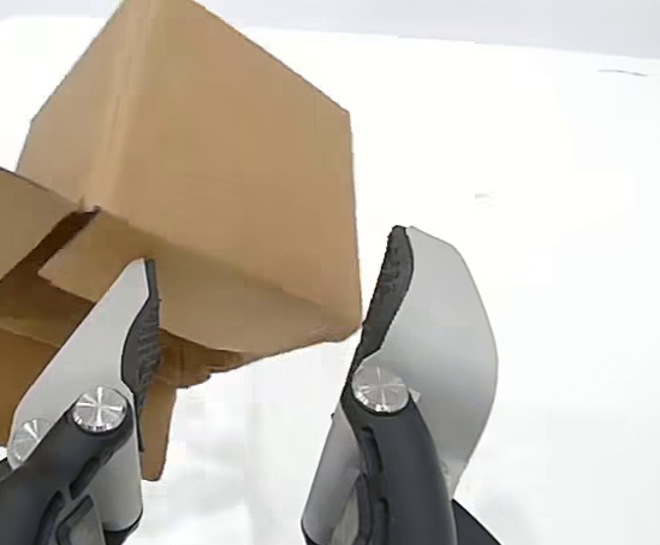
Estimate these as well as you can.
[INFO] pixel [491, 509] z distance from camera: 309 millimeters
[INFO] farther from viewpoint pixel [605, 362] vs pixel [501, 18]: pixel [501, 18]
[INFO] pixel [66, 57]/pixel [527, 206] closer to camera: pixel [527, 206]
